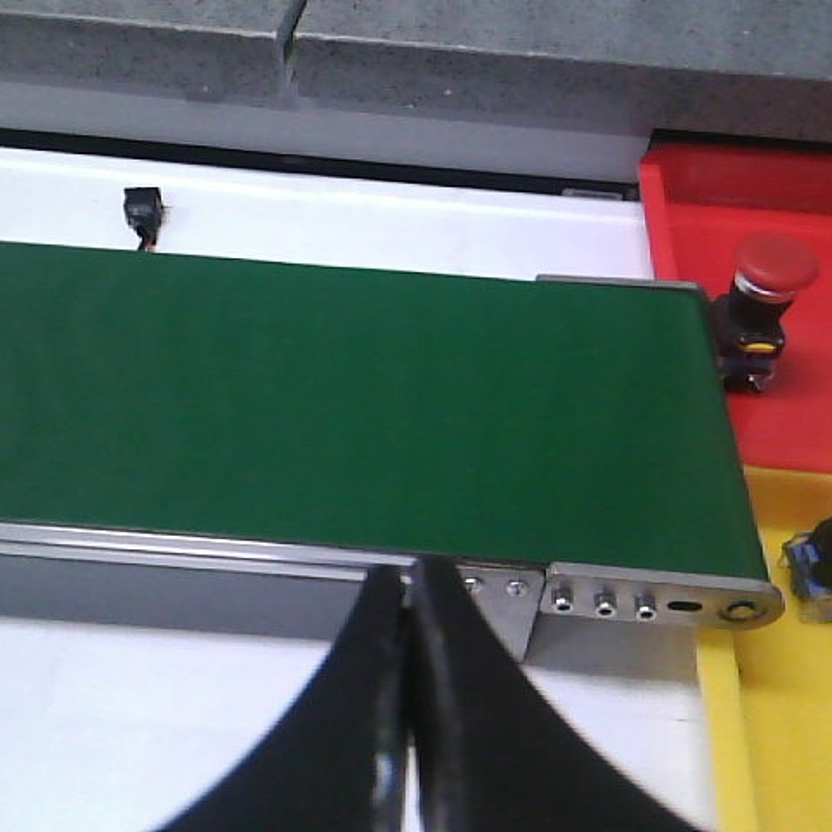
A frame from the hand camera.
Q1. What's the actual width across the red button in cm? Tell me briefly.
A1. Somewhere near 3.5 centimetres.

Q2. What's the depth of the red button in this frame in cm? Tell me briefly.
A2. Roughly 39.2 centimetres.

